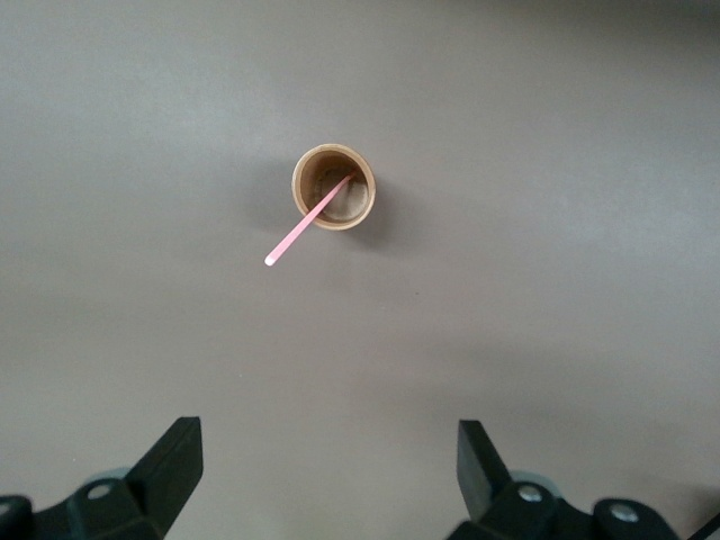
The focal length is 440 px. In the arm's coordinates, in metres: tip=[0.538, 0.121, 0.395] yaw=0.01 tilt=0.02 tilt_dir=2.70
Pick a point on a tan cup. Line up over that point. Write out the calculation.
Tan cup: at (321, 160)
Going straight down, the gripper lands at: (356, 284)
Gap right in the image ≈ -0.034 m
Gap up in the image ≈ 0.145 m
Image right, in the arm's axes = (cos(yaw), sin(yaw)) = (cos(0.01), sin(0.01)) = (1.000, 0.010)
Image up, in the arm's axes = (-sin(yaw), cos(yaw)) = (-0.010, 1.000)
Move = gap right × image right + gap up × image up = -0.034 × (1.000, 0.010) + 0.145 × (-0.010, 1.000) = (-0.035, 0.145) m
New position = tip + move = (0.538, 0.121) + (-0.035, 0.145) = (0.503, 0.266) m
Length of the move = √((-0.035)² + 0.145²) = 0.149 m
Lined up to begin with (within 0.02 m)? 0.149 ≥ 0.02, so no
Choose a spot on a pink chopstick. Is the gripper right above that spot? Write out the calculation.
Pink chopstick: at (286, 242)
Going straight down, the gripper lands at: (356, 284)
Gap right in the image ≈ -0.055 m
Gap up in the image ≈ 0.063 m
Image right, in the arm's axes = (cos(yaw), sin(yaw)) = (cos(0.01), sin(0.01)) = (1.000, 0.010)
Image up, in the arm's axes = (-sin(yaw), cos(yaw)) = (-0.010, 1.000)
Move = gap right × image right + gap up × image up = -0.055 × (1.000, 0.010) + 0.063 × (-0.010, 1.000) = (-0.056, 0.062) m
New position = tip + move = (0.538, 0.121) + (-0.056, 0.062) = (0.482, 0.183) m
Length of the move = √((-0.056)² + 0.062²) = 0.084 m
Lined up (within 0.02 m)? 0.084 ≥ 0.02, so no
